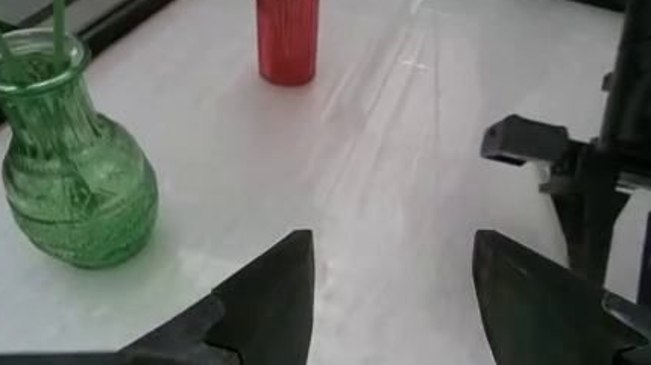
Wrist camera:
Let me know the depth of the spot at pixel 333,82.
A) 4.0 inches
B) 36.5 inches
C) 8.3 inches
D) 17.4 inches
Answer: D) 17.4 inches
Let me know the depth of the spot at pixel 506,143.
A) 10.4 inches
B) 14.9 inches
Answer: A) 10.4 inches
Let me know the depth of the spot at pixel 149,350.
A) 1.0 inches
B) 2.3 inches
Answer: B) 2.3 inches
